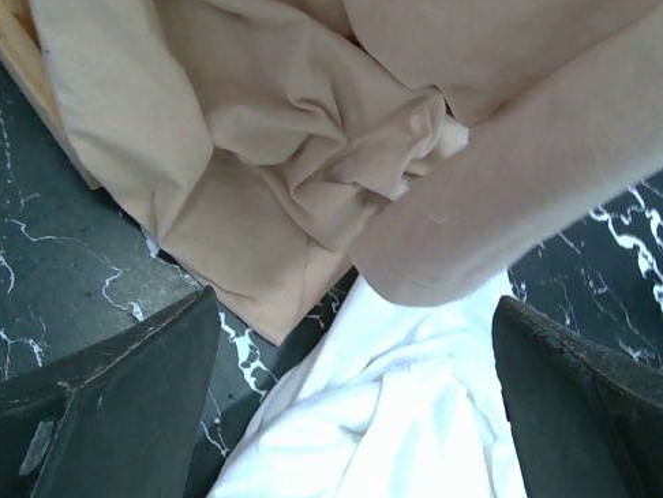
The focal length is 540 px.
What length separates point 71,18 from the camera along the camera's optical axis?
0.818 ft

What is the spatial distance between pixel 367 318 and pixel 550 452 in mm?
257

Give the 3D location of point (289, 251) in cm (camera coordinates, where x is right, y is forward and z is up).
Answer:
(-2.8, 37.3, -0.2)

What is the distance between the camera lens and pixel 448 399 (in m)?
0.342

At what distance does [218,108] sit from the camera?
30.8 cm

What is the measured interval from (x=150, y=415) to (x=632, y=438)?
83 mm

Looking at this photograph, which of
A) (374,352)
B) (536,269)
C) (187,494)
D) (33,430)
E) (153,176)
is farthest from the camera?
(536,269)

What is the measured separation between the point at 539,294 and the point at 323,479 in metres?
0.247

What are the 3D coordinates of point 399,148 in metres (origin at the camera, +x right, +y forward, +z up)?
(0.045, 0.350, 0.067)

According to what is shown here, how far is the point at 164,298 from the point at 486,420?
22.6cm

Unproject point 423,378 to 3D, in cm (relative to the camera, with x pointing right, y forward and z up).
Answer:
(5.9, 34.3, -8.3)

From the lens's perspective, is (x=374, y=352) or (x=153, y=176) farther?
(x=374, y=352)

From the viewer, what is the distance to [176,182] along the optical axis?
11.91 inches

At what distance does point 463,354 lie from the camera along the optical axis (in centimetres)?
37.5

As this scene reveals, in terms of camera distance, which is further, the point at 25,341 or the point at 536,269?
the point at 536,269

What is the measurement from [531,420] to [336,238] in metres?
0.268

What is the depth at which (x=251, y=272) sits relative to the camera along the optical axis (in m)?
0.361

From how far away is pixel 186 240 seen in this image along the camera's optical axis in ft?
1.128

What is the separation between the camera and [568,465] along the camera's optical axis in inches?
3.62

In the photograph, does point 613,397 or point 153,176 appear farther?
point 153,176

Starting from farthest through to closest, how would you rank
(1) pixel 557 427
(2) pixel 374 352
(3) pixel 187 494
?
(2) pixel 374 352 > (3) pixel 187 494 > (1) pixel 557 427

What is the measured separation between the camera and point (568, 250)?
458 mm

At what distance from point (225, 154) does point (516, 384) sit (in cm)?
27.5
